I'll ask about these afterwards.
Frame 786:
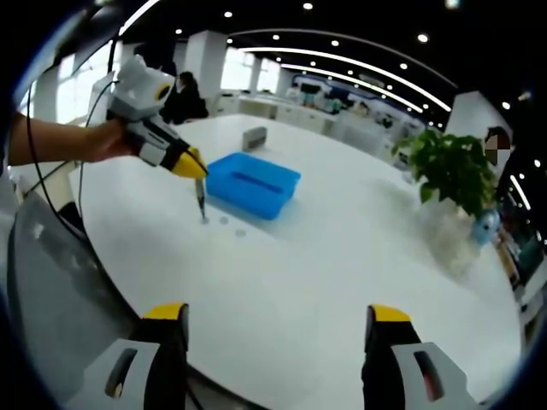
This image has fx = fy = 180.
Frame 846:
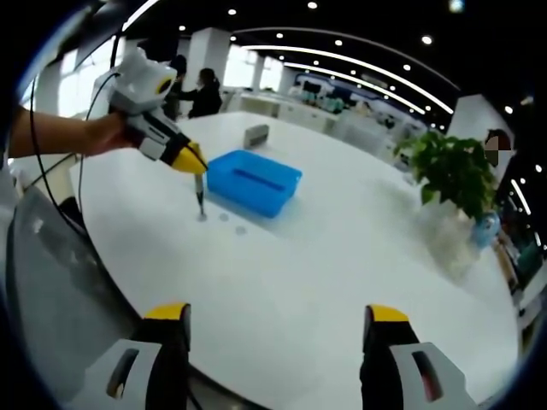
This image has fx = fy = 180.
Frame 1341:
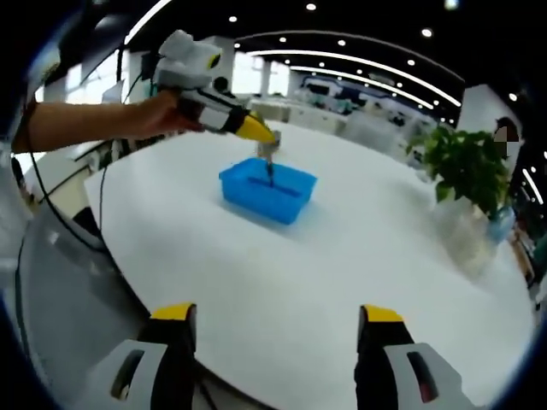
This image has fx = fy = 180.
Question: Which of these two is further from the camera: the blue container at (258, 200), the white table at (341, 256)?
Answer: The blue container.

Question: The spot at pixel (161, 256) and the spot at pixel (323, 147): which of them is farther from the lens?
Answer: The spot at pixel (323, 147).

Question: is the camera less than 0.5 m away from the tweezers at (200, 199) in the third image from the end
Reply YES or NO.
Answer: YES.

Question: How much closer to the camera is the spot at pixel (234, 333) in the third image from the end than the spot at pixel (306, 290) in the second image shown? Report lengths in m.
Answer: 0.059 m.

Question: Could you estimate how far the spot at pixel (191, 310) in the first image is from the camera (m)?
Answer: About 0.174 m.

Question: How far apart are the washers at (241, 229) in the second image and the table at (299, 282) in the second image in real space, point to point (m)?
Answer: About 0.123 m.

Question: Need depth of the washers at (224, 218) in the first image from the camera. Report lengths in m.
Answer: About 0.303 m.

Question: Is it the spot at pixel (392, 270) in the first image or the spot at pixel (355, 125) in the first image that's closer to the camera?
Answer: The spot at pixel (392, 270) in the first image.

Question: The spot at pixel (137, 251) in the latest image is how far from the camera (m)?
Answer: About 0.233 m.

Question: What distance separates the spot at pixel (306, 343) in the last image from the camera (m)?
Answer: About 0.168 m.

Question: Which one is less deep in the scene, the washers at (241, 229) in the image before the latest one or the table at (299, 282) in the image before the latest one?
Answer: The table.

